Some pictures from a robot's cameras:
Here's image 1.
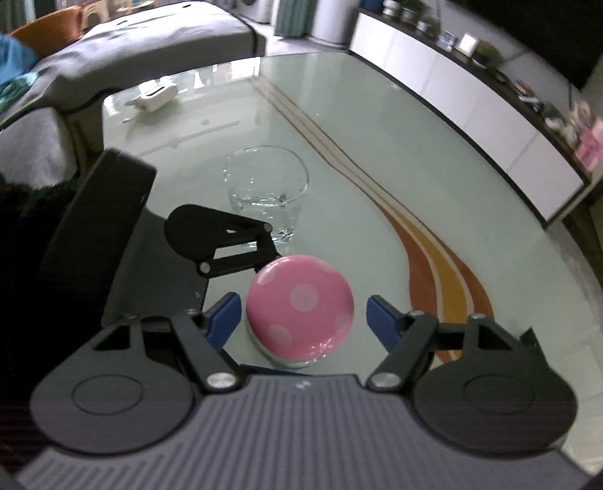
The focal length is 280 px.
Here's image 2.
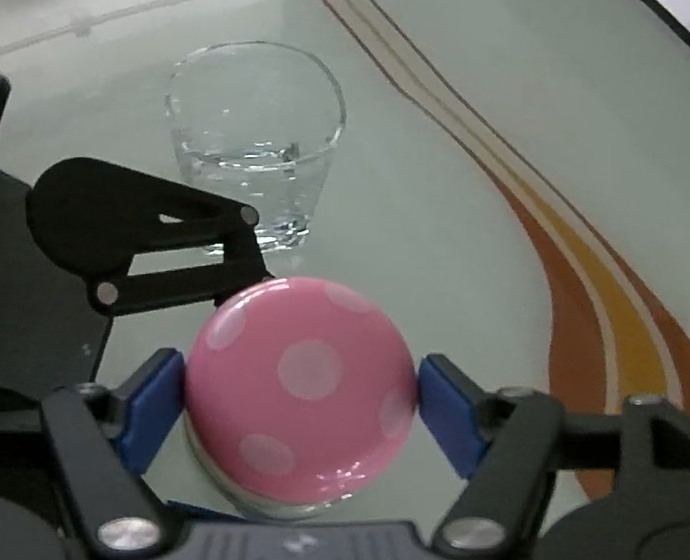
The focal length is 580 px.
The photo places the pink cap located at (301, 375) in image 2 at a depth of 5 inches.
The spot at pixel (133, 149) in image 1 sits 16 inches from the camera.
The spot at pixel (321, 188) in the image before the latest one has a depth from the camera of 16 inches.
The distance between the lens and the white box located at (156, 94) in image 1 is 17 inches.
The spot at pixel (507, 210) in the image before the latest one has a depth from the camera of 18 inches.
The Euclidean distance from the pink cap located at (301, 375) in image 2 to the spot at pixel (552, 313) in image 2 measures 11 inches.
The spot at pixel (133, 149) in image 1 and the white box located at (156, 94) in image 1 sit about 5 inches from each other.
